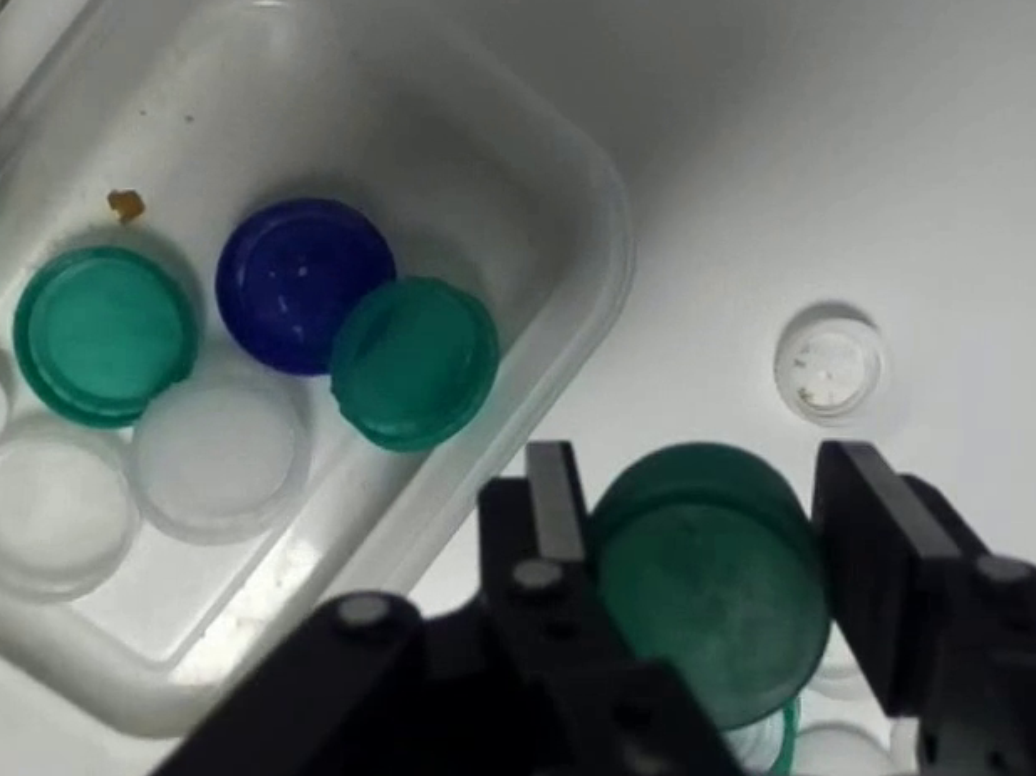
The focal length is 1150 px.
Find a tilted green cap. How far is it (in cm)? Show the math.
Location: (419, 362)
Edge pixels: (352, 425), (478, 298)
Span in pixels = sqrt((478 - 352)**2 + (425 - 298)**2) = 179 px
Physical span ~ 4.1 cm
Depth = focal length * physical span / span in pixels = 1150 * 4.1 / 179 = 26.3 cm
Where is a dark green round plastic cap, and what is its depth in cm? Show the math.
Location: (711, 609)
Edge pixels: (651, 452), (780, 711)
Span in pixels = sqrt((780 - 651)**2 + (711 - 452)**2) = 289 px
Physical span ~ 4.0 cm
Depth = focal length * physical span / span in pixels = 1150 * 4.0 / 289 = 15.9 cm
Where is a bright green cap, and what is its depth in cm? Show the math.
Location: (104, 336)
Edge pixels: (34, 390), (171, 274)
Span in pixels = sqrt((171 - 34)**2 + (390 - 274)**2) = 180 px
Physical span ~ 4.0 cm
Depth = focal length * physical span / span in pixels = 1150 * 4.0 / 180 = 25.6 cm
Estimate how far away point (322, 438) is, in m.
0.28
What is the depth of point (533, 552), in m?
0.14
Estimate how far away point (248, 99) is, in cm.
26.6
